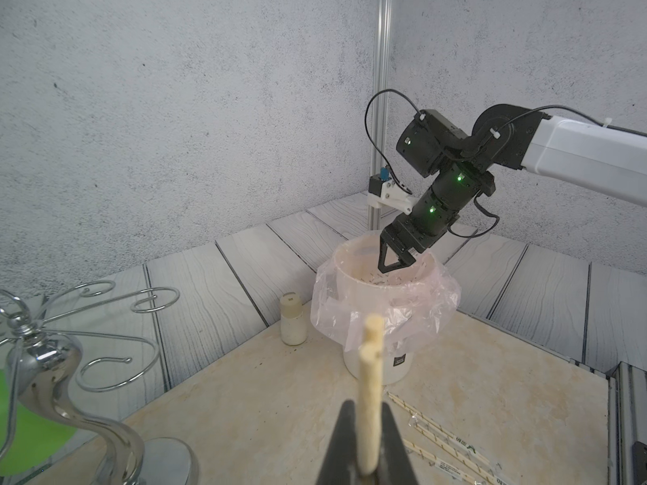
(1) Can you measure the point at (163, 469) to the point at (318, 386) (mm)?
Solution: 266mm
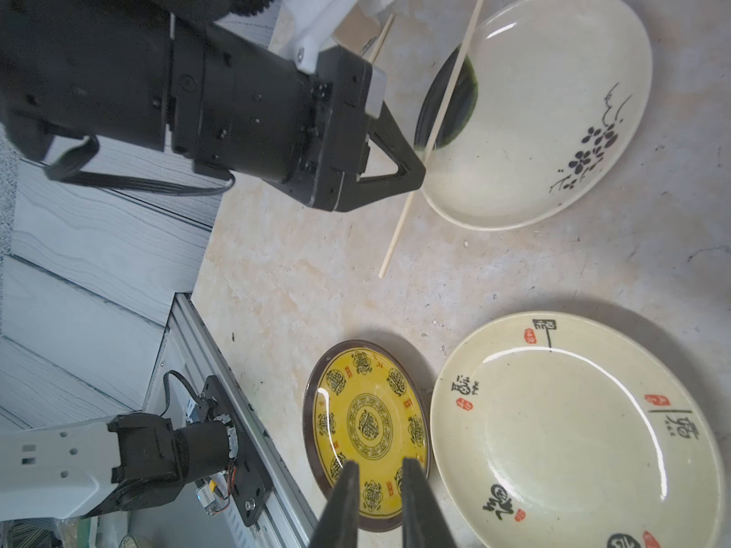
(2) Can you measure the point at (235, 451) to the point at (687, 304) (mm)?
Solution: 460mm
